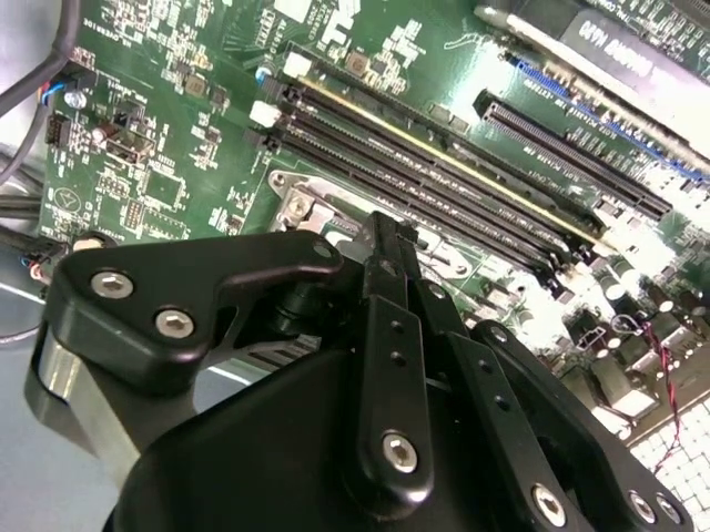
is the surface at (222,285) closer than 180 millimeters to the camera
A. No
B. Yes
B. Yes

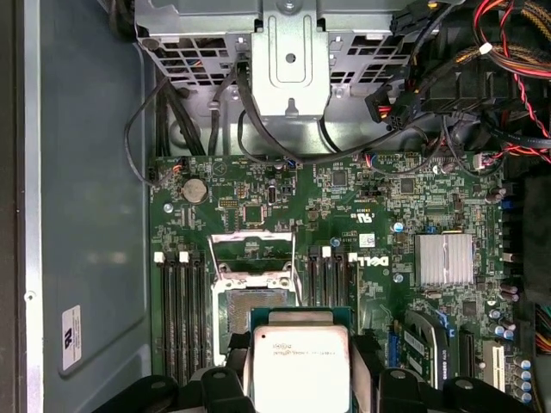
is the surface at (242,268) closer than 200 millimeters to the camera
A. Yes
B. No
B. No

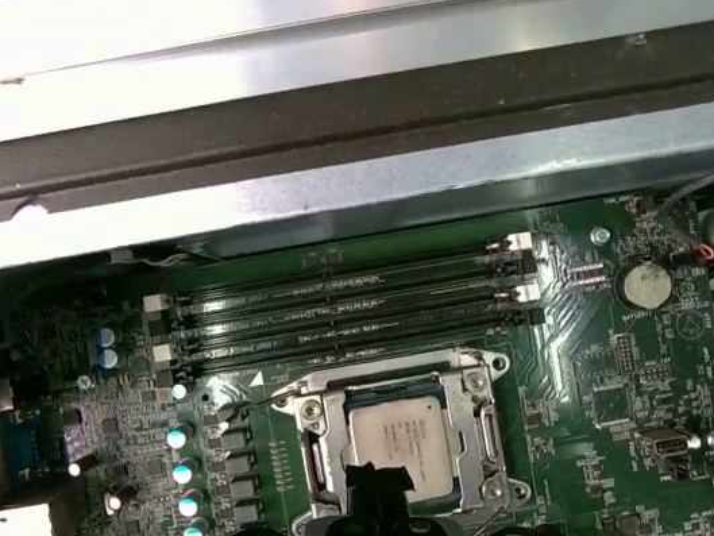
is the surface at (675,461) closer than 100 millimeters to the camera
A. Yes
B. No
B. No

